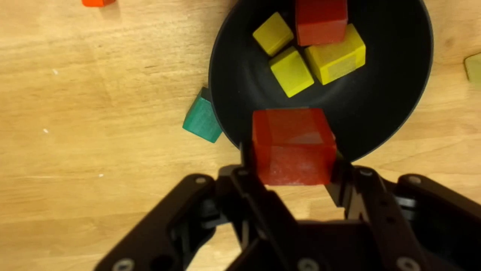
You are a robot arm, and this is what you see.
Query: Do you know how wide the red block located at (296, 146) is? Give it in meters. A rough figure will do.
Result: 0.04 m
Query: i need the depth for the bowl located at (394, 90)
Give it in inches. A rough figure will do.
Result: 9 in
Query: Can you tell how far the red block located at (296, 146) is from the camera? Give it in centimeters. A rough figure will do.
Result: 14 cm
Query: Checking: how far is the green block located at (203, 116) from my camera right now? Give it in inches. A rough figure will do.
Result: 11 in
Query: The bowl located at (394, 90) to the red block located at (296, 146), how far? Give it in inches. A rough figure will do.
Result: 6 in
